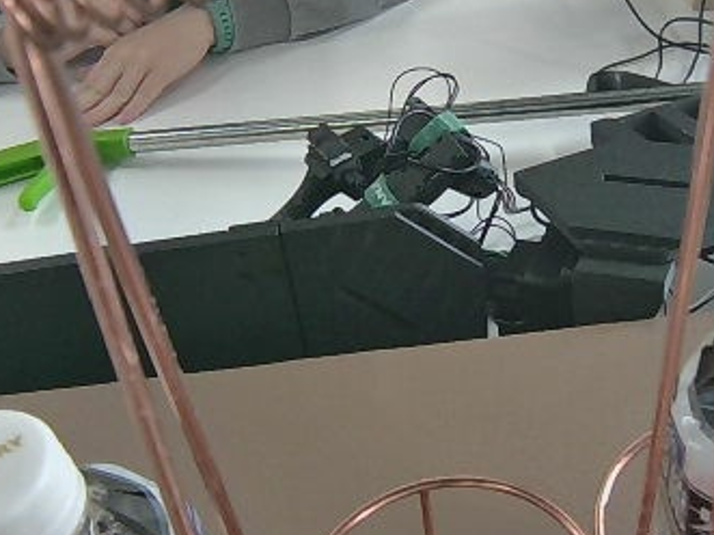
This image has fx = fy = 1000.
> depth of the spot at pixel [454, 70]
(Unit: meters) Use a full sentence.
The distance between the lens and the spot at pixel [454, 70] is 0.978 meters.
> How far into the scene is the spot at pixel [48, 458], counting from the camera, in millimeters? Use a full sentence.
The distance from the camera to the spot at pixel [48, 458] is 197 millimeters.
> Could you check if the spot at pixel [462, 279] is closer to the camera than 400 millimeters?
No
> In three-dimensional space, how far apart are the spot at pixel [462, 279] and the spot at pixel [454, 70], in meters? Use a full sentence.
Between the spot at pixel [462, 279] and the spot at pixel [454, 70], the distance is 0.467 meters.
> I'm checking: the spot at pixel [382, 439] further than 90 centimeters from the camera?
No
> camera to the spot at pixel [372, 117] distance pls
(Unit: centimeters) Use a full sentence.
The spot at pixel [372, 117] appears at a camera distance of 84.0 centimeters.
